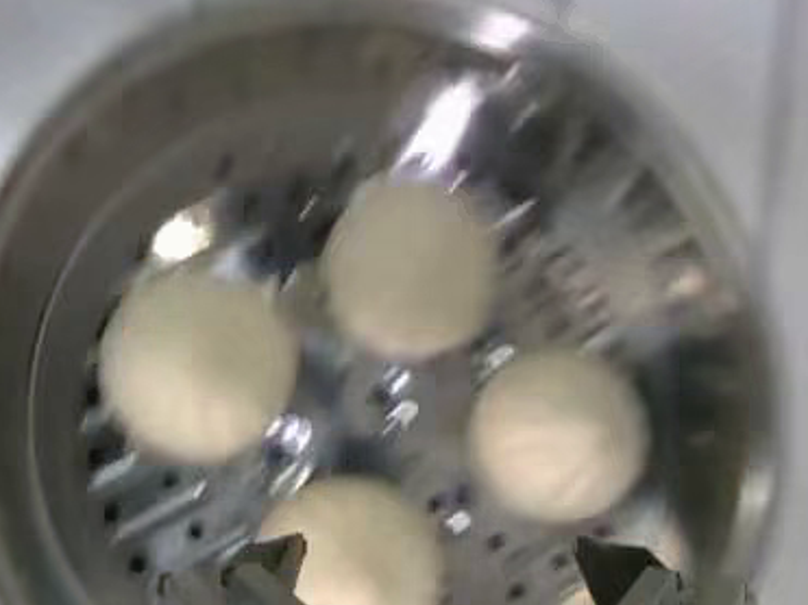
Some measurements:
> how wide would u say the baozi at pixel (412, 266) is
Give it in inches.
Best guess: 3 in.
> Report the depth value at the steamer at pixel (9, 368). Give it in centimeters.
Somewhere near 25 cm.
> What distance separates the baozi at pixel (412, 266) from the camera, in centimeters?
I'd estimate 29 cm.
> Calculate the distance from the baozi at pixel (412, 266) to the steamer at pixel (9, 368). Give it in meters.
Close to 0.15 m.
